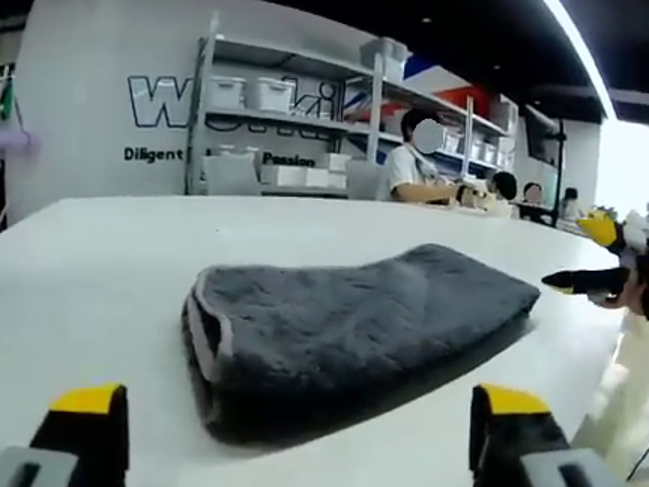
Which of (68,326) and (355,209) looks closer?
(68,326)

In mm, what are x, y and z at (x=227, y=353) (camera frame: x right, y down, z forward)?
(-47, 54, 143)

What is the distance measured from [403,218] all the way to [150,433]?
100.1 centimetres

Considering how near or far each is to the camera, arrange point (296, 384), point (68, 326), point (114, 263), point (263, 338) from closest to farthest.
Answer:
point (296, 384), point (263, 338), point (68, 326), point (114, 263)

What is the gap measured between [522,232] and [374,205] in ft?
2.120

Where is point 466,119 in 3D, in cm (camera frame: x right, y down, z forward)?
(178.5, -155.4, 348.8)

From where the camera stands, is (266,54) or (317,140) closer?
(266,54)

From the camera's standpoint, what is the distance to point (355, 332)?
0.699ft

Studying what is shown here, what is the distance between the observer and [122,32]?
1.731m

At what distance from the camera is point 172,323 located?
10.21 inches

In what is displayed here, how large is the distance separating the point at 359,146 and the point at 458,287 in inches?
121.43

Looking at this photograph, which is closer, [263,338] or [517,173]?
[263,338]

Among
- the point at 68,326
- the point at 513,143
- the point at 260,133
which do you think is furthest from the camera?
the point at 513,143

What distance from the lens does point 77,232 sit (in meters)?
0.511

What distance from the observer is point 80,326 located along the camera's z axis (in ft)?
0.719

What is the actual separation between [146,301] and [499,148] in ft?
16.939

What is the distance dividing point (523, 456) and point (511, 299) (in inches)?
11.44

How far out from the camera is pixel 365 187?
236.6 cm

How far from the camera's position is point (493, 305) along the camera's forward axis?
282 millimetres

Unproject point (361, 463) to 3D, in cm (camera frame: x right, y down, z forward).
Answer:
(2.1, 11.9, 14.1)

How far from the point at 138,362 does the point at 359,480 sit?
17.4 cm

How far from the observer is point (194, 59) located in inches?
85.55

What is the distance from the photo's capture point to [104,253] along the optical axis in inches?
16.44
